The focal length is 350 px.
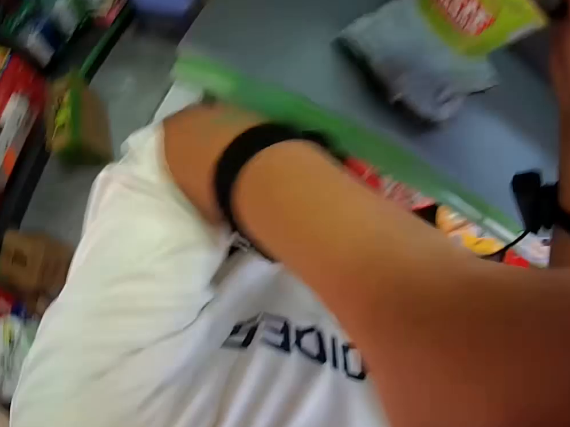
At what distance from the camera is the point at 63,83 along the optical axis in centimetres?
107.3

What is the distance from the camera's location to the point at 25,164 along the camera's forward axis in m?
1.211

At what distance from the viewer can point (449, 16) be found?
0.228 metres

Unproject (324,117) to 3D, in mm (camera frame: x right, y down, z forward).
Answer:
(48, -114, 408)

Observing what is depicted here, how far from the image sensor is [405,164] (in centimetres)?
40.8

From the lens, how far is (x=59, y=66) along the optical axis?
1.207 m

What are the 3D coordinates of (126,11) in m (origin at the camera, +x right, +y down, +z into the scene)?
(-0.734, -0.985, 1.362)

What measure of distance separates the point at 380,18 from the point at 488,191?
258mm

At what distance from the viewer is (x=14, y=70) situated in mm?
961

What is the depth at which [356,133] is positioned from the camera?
403 millimetres

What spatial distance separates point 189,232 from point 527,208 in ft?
1.051

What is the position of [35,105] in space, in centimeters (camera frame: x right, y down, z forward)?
(-103.6, -47.5, 116.1)

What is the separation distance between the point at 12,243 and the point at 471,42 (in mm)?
1484

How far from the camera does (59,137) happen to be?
112.7cm

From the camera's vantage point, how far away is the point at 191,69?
0.385 meters
